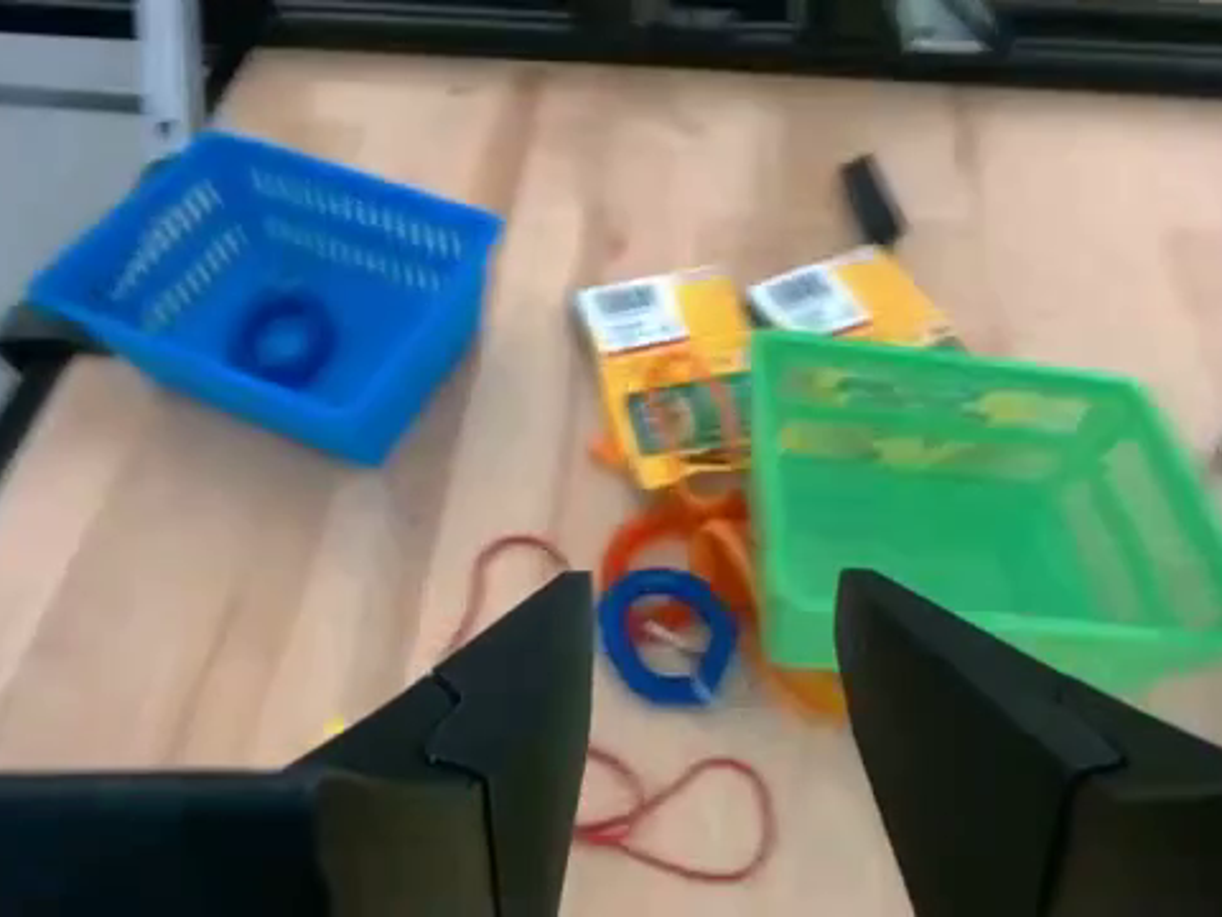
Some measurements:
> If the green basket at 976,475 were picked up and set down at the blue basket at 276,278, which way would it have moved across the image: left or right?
Left
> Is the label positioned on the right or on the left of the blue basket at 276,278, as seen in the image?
Right
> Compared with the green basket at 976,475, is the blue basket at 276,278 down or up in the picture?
Up
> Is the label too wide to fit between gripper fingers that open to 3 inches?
No
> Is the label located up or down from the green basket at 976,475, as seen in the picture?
Up
